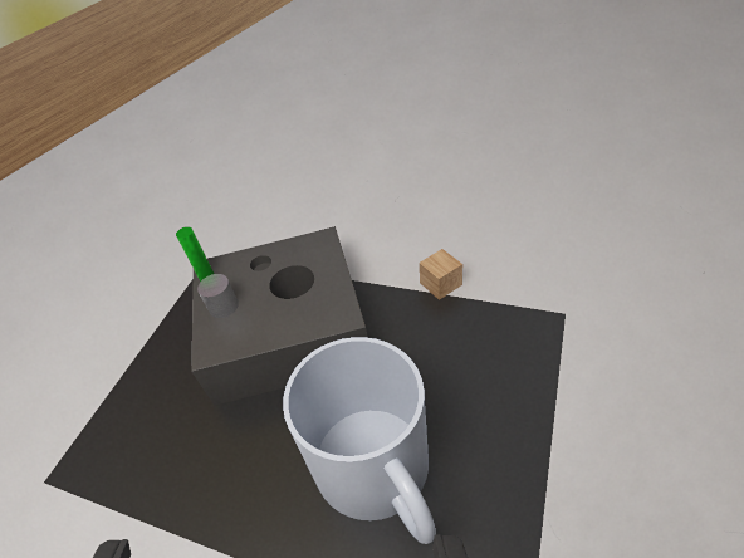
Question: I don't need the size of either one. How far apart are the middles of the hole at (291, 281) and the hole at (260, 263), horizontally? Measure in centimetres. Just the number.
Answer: 4.0

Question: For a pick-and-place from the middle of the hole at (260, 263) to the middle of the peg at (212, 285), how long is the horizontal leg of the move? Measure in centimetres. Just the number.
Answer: 5.4

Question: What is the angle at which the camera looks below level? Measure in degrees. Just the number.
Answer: 45

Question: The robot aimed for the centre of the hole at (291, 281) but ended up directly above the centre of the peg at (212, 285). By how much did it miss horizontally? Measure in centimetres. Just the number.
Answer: 5.9

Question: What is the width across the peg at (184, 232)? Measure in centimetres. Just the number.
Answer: 1.4

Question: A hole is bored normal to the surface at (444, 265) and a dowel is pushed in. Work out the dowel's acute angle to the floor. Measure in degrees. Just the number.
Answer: 89

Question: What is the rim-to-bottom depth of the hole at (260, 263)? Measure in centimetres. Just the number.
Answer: 0.9

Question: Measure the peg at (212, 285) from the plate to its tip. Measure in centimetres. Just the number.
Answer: 2.6

